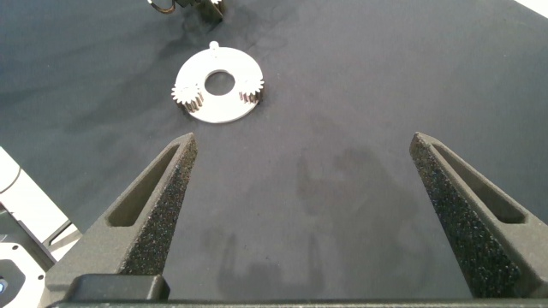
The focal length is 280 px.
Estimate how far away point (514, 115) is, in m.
0.44
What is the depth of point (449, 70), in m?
0.47
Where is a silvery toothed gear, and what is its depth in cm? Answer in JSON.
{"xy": [214, 108], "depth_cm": 42.7}
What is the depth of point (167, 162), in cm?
10.3
